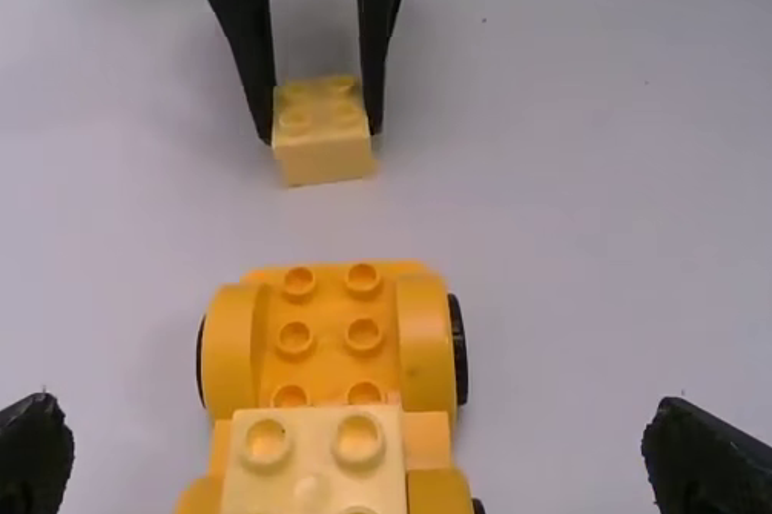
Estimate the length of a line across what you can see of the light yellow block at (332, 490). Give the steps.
Physical size ≈ 3.1 cm
Opposite edges: (223, 490), (405, 490)
Size in the image = 405 − 223 = 182 px
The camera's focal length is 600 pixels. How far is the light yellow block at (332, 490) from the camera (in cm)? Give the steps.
Distance from the camera = focal length × physical size ÷ size in the image = 600 × 3.1 ÷ 182 = 10.2 cm
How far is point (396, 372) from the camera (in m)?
0.134
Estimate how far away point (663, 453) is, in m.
0.090
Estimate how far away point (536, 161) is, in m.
0.205
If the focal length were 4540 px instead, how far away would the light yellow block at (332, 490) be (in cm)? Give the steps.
Distance from the camera = focal length × physical size ÷ size in the image = 4540 × 3.1 ÷ 182 = 77.3 cm
